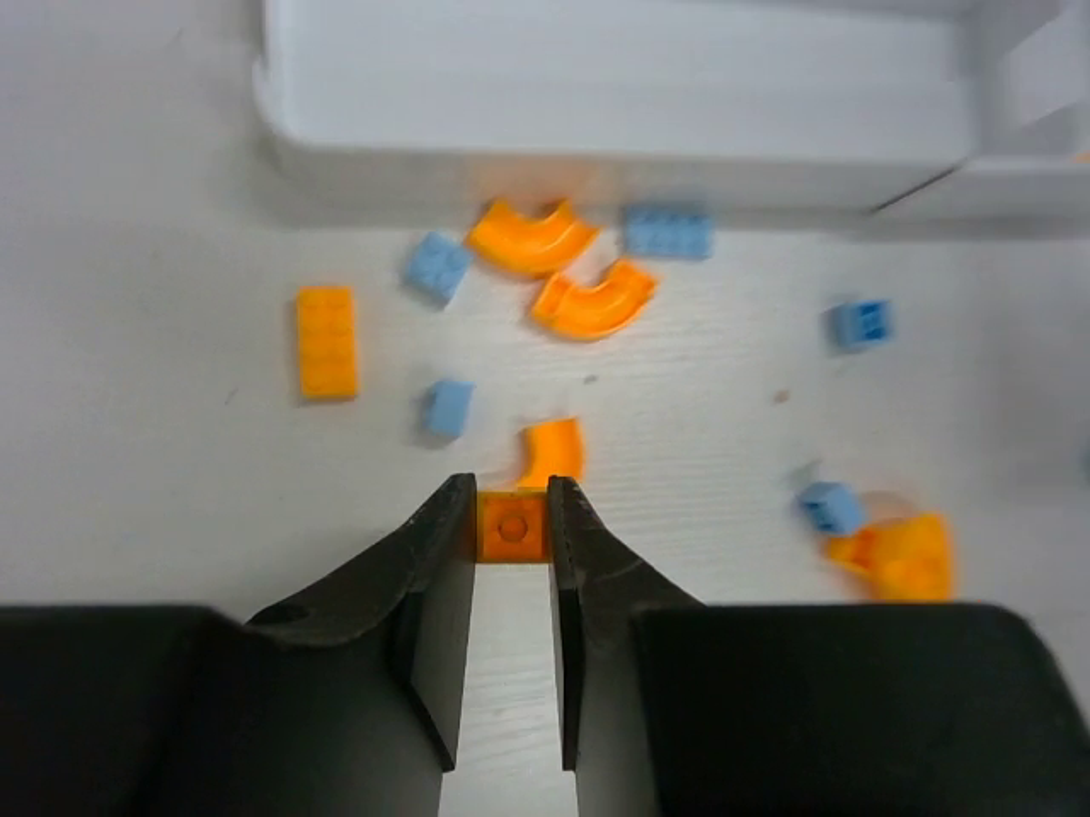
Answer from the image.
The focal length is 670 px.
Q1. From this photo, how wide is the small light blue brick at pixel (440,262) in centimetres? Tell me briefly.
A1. Something like 1.6 centimetres.

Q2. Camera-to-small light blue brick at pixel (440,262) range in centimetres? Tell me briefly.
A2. About 20.1 centimetres from the camera.

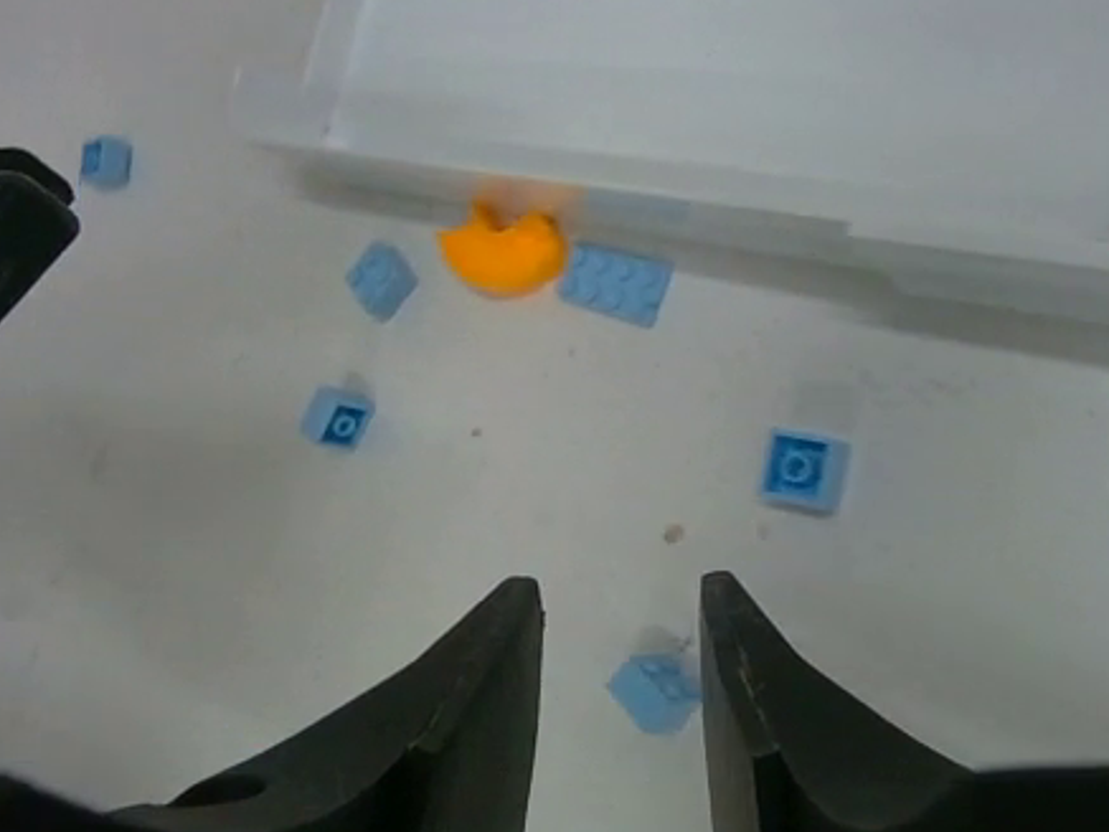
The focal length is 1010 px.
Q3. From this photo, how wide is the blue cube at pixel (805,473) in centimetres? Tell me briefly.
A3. Something like 1.7 centimetres.

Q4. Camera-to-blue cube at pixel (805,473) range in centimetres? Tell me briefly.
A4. About 22.1 centimetres from the camera.

